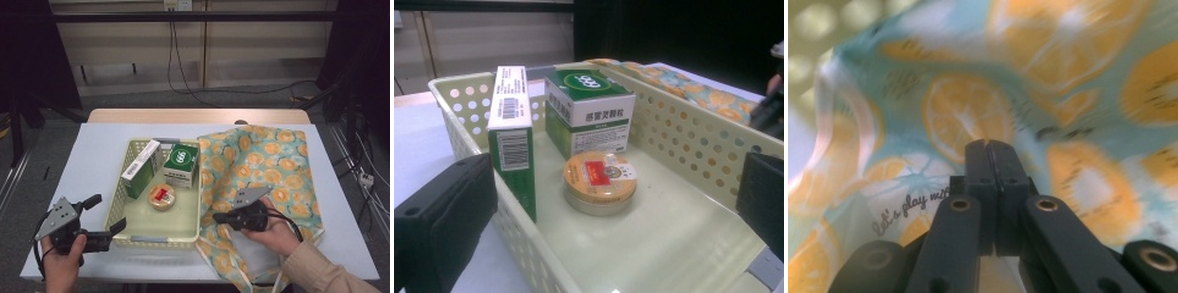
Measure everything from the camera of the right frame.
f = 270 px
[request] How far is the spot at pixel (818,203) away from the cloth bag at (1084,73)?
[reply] About 134 mm.
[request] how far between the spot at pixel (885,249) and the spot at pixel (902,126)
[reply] About 81 mm.
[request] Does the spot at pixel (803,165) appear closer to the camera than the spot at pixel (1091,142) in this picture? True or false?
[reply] True.
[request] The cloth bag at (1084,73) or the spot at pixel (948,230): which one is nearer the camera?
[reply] The spot at pixel (948,230).
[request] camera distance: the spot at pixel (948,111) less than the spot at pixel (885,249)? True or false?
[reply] False.
